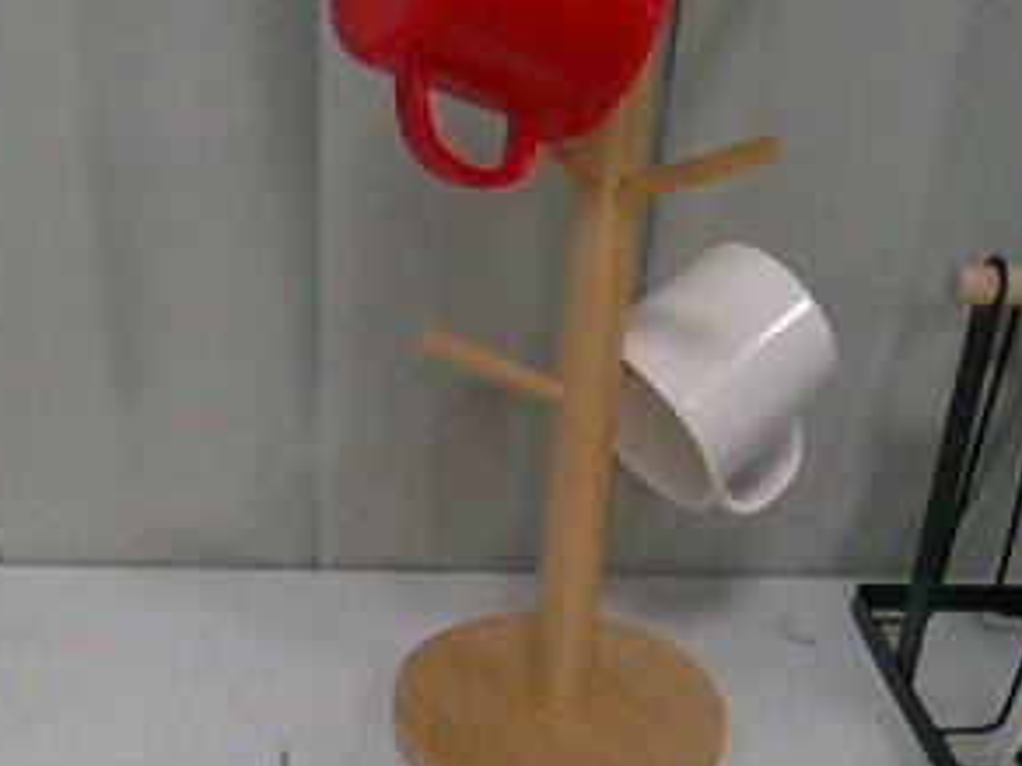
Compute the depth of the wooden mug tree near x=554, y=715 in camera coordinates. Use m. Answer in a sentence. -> Measured from the camera, the wooden mug tree near x=554, y=715 is 0.52m away.
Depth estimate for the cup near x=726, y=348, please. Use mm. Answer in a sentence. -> From the viewpoint of this photo, the cup near x=726, y=348 is 458mm away.
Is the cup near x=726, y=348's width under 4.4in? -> yes
